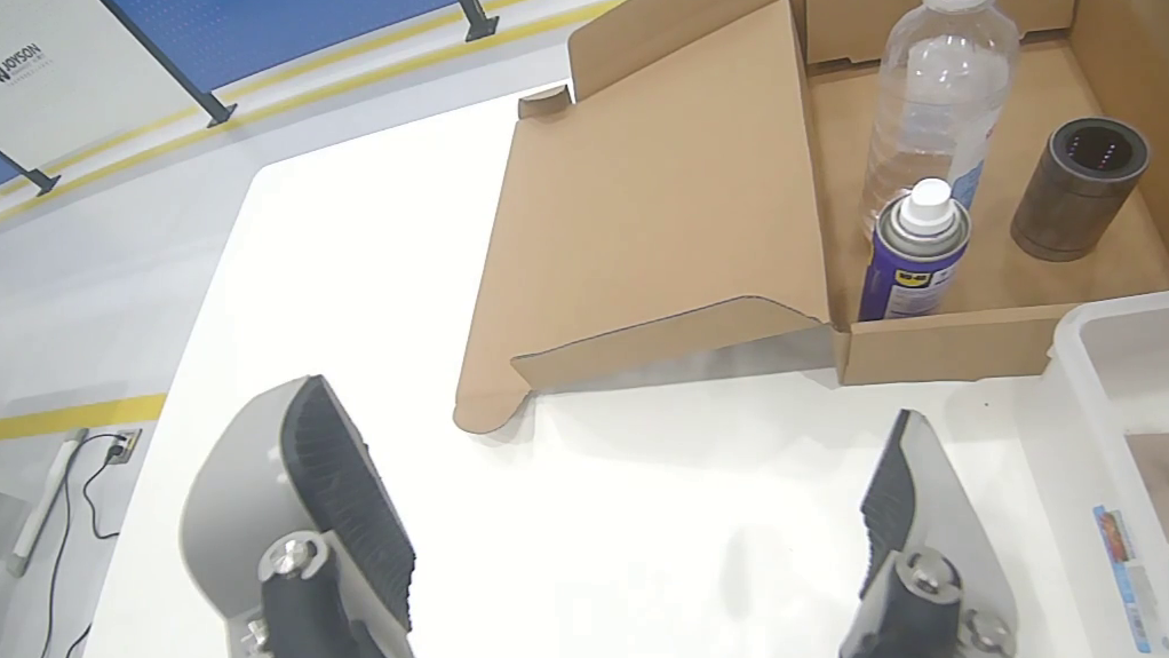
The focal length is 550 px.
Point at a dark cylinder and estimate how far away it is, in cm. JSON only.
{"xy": [1092, 160], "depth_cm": 29.9}
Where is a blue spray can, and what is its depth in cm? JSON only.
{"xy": [920, 240], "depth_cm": 26.1}
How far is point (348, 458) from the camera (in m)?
0.11
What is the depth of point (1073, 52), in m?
0.40
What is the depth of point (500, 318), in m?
0.43
